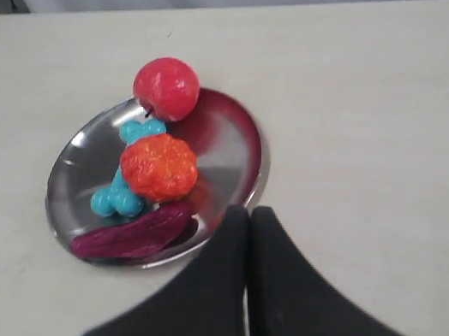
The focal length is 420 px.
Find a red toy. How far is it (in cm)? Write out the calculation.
Position in the image: (165, 87)
Opposite edges: (145, 65), (190, 110)
Size in pixels = sqrt((190 - 145)**2 + (110 - 65)**2) = 64 px
Physical size ~ 7.6 cm
Distance from the camera = focal length * physical size / size in pixels = 420 * 7.6 / 64 = 49.9 cm
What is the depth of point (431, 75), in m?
0.52
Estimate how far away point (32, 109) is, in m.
0.64
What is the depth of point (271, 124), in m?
0.52
